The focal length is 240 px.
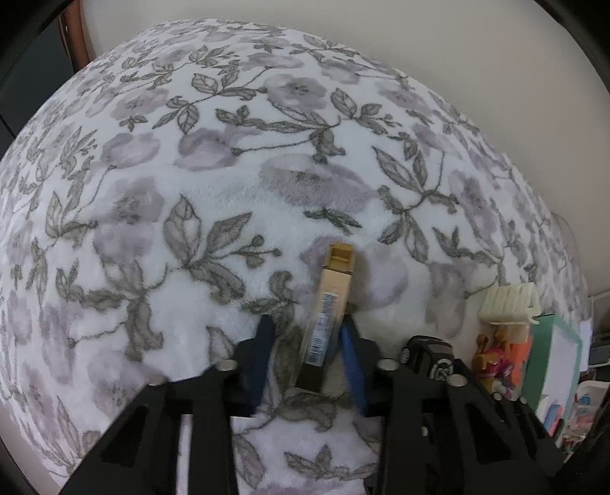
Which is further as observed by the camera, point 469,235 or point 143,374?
point 469,235

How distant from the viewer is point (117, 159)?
13.7cm

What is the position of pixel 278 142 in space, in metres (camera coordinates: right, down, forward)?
(-0.019, -0.092, 0.164)

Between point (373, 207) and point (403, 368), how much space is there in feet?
0.372

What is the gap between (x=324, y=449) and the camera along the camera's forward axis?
110mm

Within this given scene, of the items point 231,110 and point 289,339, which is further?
point 231,110

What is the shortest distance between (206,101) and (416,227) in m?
0.216

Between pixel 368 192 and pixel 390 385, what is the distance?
130 mm

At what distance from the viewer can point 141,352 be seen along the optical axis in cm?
10.8

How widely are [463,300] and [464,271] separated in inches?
0.95

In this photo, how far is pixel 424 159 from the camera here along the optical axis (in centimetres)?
18.7

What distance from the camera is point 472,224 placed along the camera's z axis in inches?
6.95

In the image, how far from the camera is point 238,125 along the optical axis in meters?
0.163

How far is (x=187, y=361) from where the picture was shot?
0.112 meters

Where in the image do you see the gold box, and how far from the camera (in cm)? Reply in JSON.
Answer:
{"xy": [328, 308], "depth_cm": 11.9}

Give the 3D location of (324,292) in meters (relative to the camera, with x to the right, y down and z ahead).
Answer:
(0.011, 0.016, 0.121)

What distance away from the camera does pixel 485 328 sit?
152 millimetres

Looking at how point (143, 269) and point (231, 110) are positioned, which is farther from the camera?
point (231, 110)
